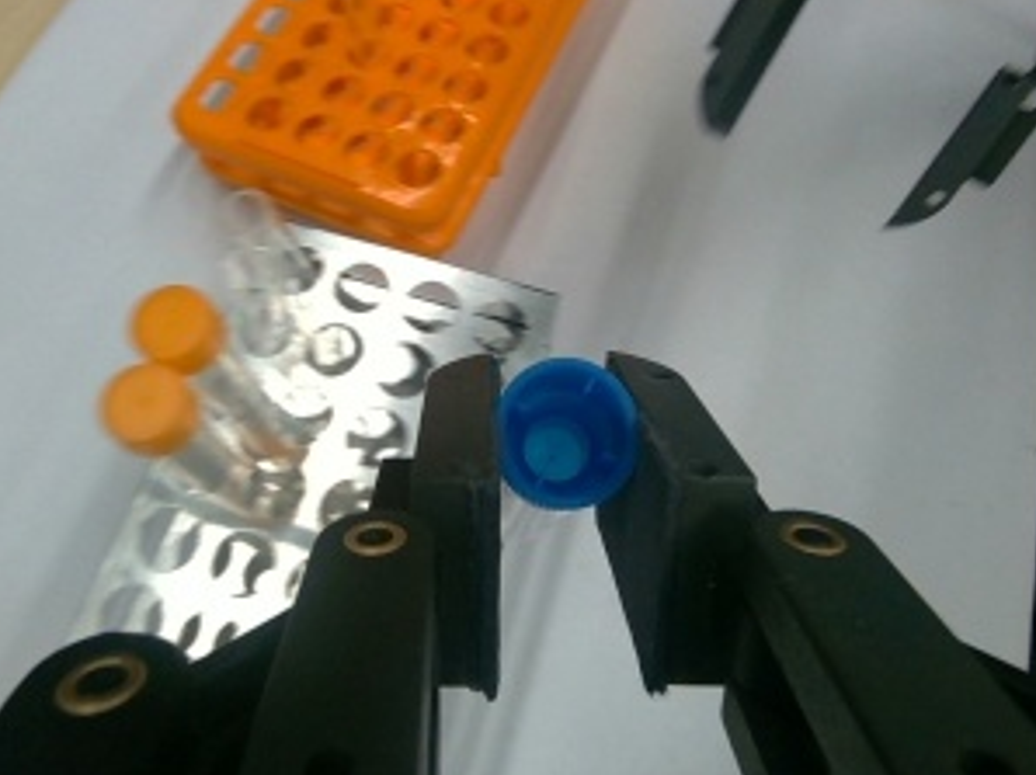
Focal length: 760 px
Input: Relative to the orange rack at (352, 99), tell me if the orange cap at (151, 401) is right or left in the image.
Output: left
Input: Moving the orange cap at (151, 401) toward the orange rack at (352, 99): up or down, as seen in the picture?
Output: up
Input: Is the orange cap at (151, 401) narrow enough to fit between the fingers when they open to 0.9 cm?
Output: nope
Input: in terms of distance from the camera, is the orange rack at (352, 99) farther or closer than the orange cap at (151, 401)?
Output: farther
